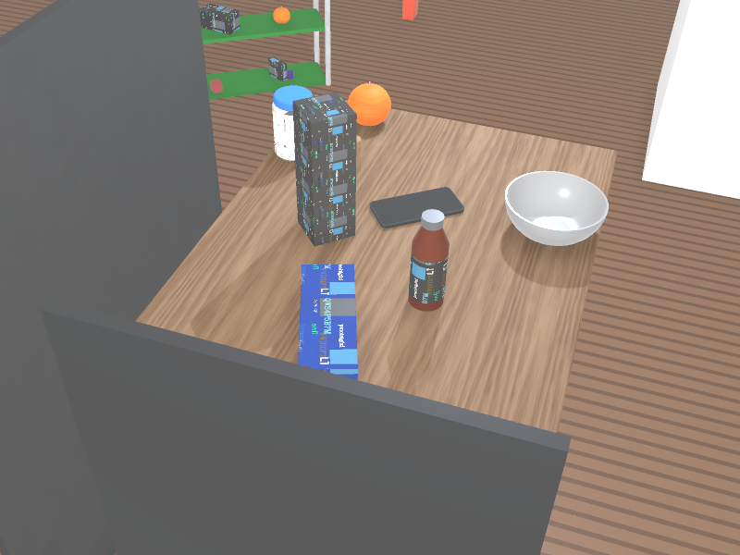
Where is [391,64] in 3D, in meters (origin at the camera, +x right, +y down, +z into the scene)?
(0.091, -0.894, 3.576)

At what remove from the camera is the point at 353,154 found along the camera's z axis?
1.23 meters

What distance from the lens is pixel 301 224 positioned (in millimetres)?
1339

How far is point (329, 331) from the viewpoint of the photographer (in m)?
1.06

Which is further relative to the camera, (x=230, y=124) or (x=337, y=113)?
(x=230, y=124)

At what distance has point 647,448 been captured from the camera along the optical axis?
2.07 meters

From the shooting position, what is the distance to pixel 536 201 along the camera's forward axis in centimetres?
137.9

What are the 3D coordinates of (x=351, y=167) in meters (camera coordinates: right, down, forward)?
(-0.028, -0.160, 1.242)

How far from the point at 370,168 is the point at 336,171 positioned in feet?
0.80

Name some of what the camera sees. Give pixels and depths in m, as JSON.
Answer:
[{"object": "box", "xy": [328, 319], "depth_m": 1.075}, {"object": "bowl", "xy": [555, 207], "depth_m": 1.378}]

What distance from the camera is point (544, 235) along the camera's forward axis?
1.27 m

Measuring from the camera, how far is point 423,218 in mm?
1118

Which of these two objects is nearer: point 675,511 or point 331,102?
point 331,102

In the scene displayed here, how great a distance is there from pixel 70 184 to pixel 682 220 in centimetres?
205.8

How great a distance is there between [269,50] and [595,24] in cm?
150.1

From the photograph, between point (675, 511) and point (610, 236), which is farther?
point (610, 236)

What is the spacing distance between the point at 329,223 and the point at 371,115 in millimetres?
330

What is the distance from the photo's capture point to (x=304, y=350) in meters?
1.03
